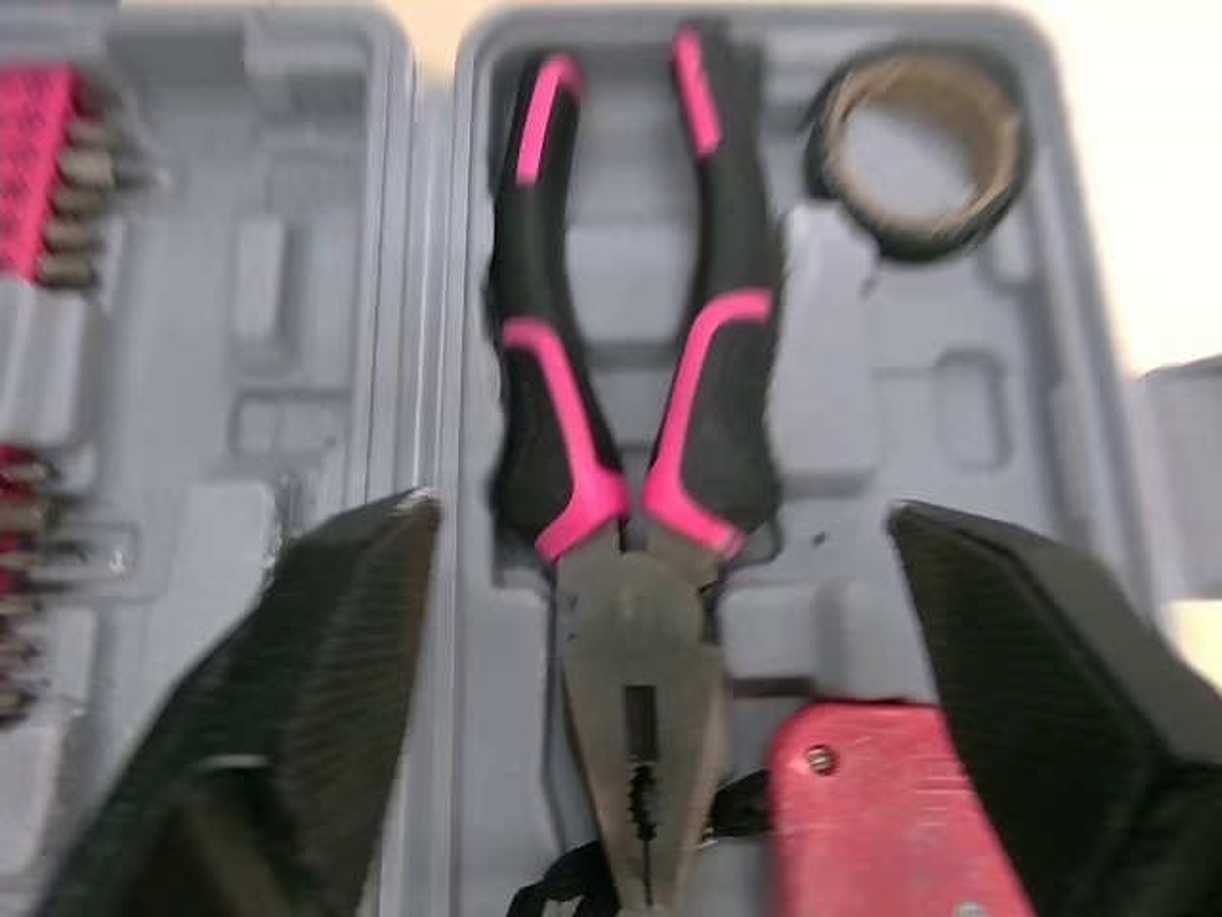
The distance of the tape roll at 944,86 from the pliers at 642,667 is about 0.129 m.
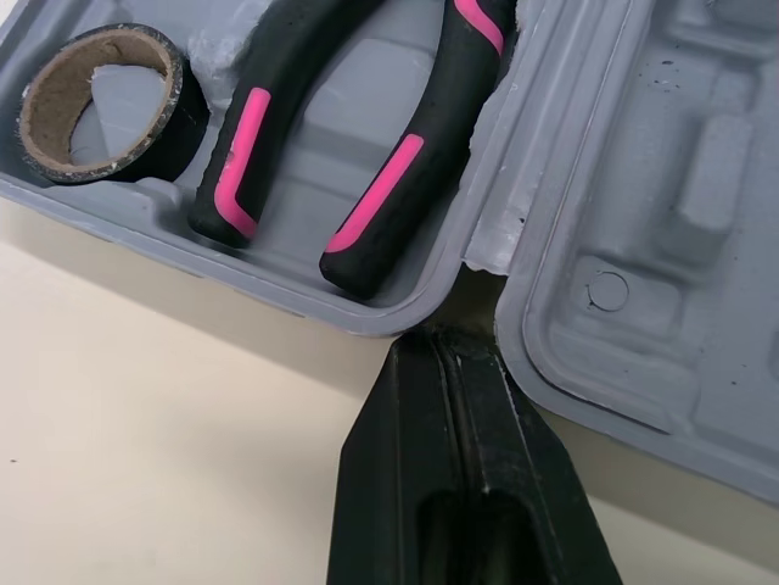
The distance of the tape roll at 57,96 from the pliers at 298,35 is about 0.059 m.
